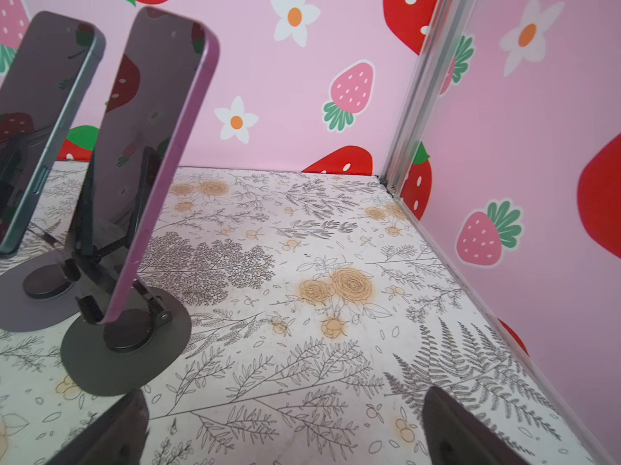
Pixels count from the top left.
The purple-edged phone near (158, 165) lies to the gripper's left.
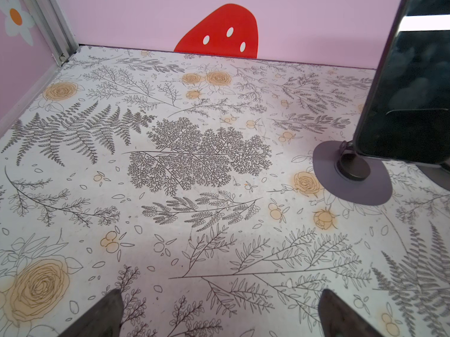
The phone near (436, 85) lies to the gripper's right.
